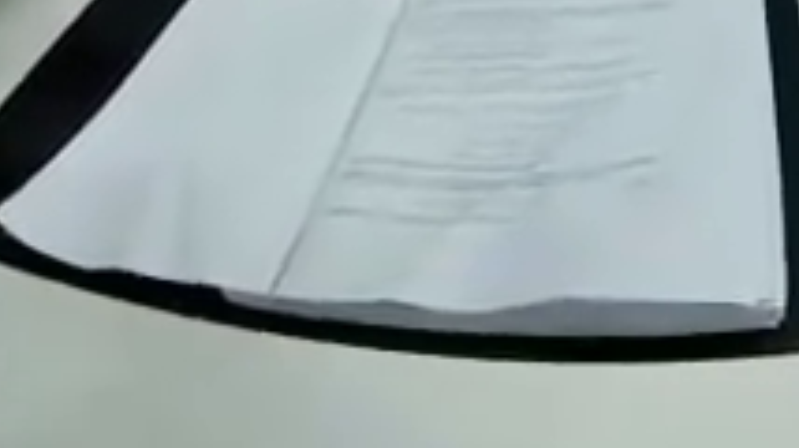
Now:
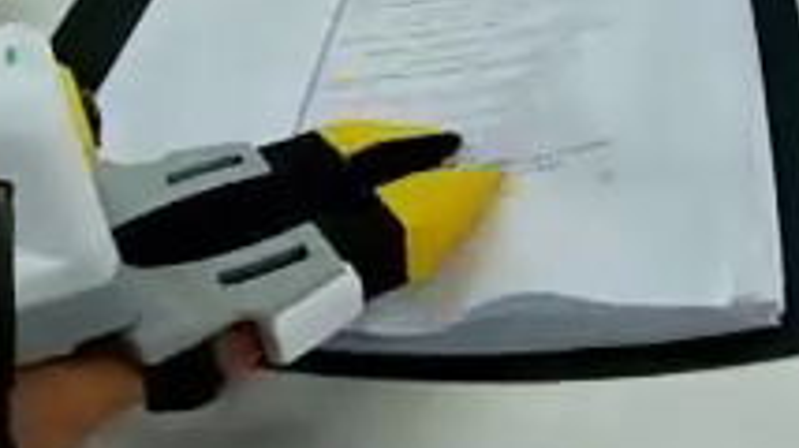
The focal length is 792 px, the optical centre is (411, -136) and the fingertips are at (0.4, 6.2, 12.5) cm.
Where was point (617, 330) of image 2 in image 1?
[638, 322]
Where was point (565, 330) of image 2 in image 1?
[589, 320]
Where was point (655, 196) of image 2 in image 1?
[677, 215]
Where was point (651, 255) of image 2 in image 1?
[669, 263]
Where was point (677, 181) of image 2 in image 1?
[698, 205]
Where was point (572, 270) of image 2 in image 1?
[598, 271]
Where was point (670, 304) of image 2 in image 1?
[693, 302]
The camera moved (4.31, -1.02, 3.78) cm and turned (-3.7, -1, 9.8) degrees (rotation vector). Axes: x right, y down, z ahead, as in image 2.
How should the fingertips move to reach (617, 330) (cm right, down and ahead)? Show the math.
Same point in image 1: (638, 322)
Lens distortion: large, but it has little effect on this depth
With the camera's turn undone = (638, 322) rotated by (3.7, 1, -9.8) degrees = (714, 214)
Disparity in y = 214 - 330 = -116 px
Pixels from centre = 214 - (-136) = 350 px
Depth = (focal length * move down - pixels from centre * move ahead) / disparity = (792 * (-1.02) - 350 * 3.78) / (-116) = (-807.84 - 1323) / (-116) = -2130.84 / (-116) = 18.4 cm
Right of the camera: about 5.7 cm
Down from the camera: about 12.8 cm
From the fingertips = (right, down, depth) - fingertips = (5.7, 12.8, 18.4) - (0.4, 6.2, 12.5) = (5.3, 6.6, 5.9) cm
If I closed now, would that point be between the fingertips? no
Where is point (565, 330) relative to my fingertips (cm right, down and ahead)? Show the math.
Same point in image 1: (589, 320)
Lens distortion: large, but it has little effect on this depth
With the camera's turn undone = (589, 320) rotated by (3.7, 1, -9.8) degrees = (666, 220)
Disparity in y = 220 - 330 = -110 px
Pixels from centre = 220 - (-136) = 356 px
Depth = (focal length * move down - pixels from centre * move ahead) / disparity = (792 * (-1.02) - 356 * 3.78) / (-110) = (-807.84 - 1345.68) / (-110) = -2153.52 / (-110) = 19.6 cm
Right of the camera: about 4.4 cm
Down from the camera: about 13.4 cm
From the fingertips = (right, down, depth) - fingertips = (4.4, 13.4, 19.6) - (0.4, 6.2, 12.5) = (4.0, 7.2, 7.1) cm
If I closed now, would that point be between the fingertips? no
